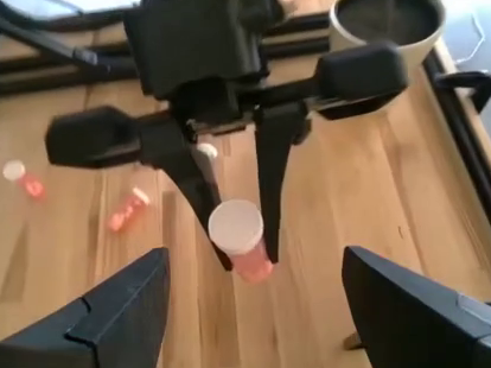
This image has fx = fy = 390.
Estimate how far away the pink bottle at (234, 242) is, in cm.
18.2
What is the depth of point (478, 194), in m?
0.49
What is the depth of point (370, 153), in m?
0.54
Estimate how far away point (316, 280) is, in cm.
46.4
